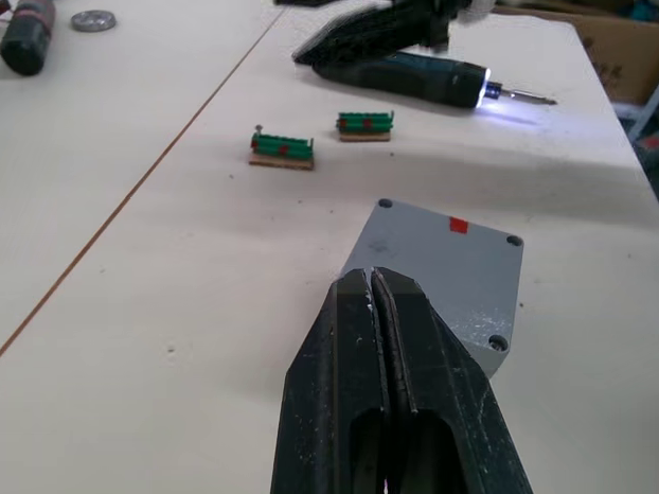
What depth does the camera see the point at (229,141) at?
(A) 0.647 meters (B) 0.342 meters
B
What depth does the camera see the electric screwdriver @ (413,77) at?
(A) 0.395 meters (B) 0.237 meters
A
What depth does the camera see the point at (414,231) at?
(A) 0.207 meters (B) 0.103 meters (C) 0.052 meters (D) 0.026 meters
A
